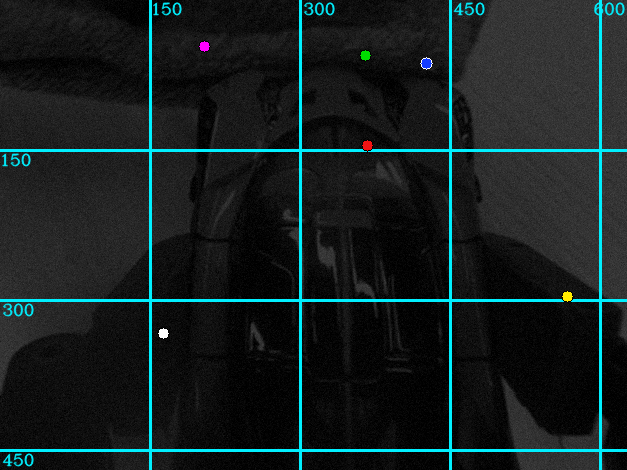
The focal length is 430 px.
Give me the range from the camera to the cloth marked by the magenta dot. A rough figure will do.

roughly 12 cm

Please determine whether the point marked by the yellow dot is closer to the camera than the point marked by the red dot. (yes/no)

yes

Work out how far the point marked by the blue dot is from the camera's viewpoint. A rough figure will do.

roughly 10 cm

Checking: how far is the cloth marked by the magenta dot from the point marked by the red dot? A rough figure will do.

roughly 6 cm

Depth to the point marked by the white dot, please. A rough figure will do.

roughly 7 cm

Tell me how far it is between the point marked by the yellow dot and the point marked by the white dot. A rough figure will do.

roughly 6 cm

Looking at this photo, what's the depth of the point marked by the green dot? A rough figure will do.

roughly 10 cm

